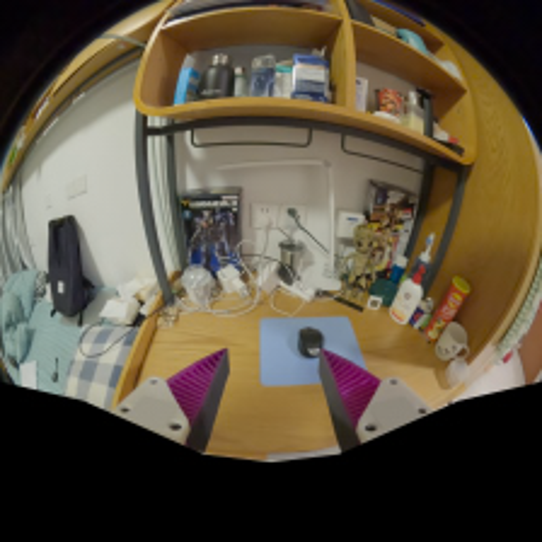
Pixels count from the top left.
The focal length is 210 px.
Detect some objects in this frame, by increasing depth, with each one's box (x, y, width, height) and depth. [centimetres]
1. blue mouse pad: [259, 317, 106, 70], 48.3 cm
2. black computer mouse: [298, 327, 26, 31], 48.3 cm
3. gold robot figurine: [344, 225, 38, 77], 63.3 cm
4. white power strip: [278, 281, 37, 21], 65.3 cm
5. white desk lamp: [218, 160, 123, 130], 73.4 cm

